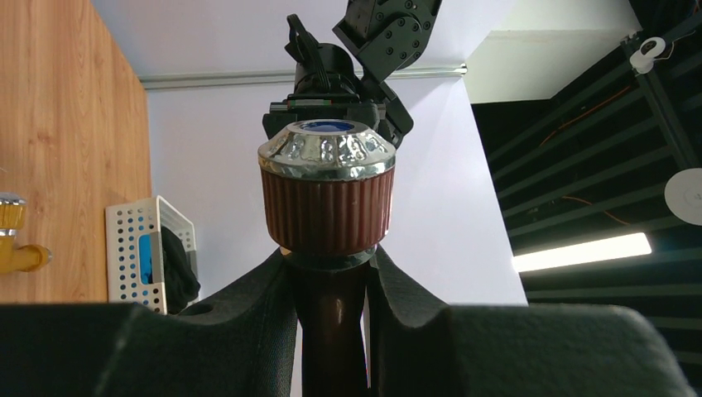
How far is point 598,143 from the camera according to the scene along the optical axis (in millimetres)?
1880

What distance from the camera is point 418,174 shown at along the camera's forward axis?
101.9 cm

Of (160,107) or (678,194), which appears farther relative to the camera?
(678,194)

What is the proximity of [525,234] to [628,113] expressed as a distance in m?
1.071

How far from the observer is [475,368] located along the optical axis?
0.103 feet

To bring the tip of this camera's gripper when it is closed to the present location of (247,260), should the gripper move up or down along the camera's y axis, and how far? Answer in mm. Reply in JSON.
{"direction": "down", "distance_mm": 138}

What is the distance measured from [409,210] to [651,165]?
4.669ft

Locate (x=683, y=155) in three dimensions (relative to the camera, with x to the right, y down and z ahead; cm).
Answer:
(139.0, -16.8, 146.1)

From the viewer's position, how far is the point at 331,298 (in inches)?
4.06

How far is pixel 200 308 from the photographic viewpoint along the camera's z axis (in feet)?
0.235

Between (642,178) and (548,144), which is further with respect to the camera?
(548,144)

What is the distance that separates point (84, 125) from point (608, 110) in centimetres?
216.6

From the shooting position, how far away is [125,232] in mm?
564

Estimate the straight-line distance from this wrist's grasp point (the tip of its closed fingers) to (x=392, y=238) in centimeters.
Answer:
81.6

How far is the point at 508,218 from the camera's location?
269.2cm

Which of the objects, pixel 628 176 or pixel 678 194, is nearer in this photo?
pixel 678 194

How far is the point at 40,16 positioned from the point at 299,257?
22.96 inches

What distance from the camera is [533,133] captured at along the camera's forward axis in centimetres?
230.8

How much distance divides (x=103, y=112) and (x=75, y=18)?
0.147 meters

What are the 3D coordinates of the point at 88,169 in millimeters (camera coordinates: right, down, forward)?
(-392, -40, 533)

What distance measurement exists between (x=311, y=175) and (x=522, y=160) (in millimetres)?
2652

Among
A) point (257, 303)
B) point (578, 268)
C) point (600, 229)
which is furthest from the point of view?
point (578, 268)

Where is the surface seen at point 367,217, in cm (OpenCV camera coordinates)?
(0.5, 0.5, 9.4)

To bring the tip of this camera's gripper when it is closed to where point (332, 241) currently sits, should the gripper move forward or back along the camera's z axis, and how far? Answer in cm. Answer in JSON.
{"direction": "back", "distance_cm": 5.5}

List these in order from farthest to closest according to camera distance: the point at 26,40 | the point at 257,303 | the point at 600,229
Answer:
the point at 600,229 > the point at 26,40 > the point at 257,303

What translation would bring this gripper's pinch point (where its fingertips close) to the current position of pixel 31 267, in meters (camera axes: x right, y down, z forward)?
(-0.306, 0.051, 0.199)

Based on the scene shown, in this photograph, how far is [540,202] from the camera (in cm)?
232.9
